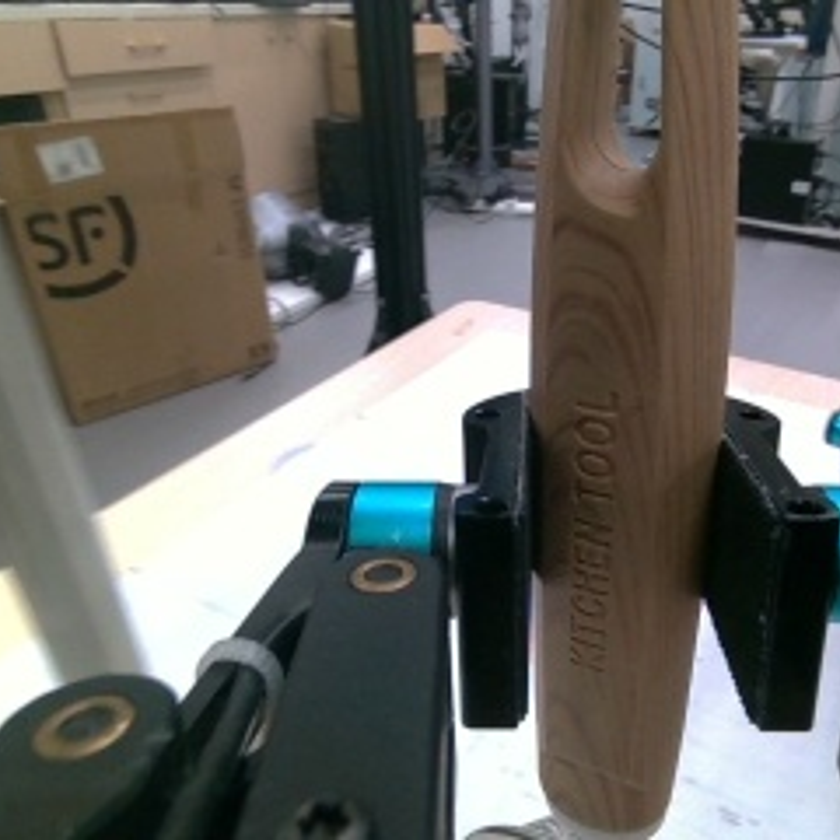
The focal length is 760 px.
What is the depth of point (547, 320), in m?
0.089
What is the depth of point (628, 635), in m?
0.096
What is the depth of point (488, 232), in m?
3.210
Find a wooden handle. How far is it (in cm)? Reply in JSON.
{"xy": [635, 225], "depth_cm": 8.2}
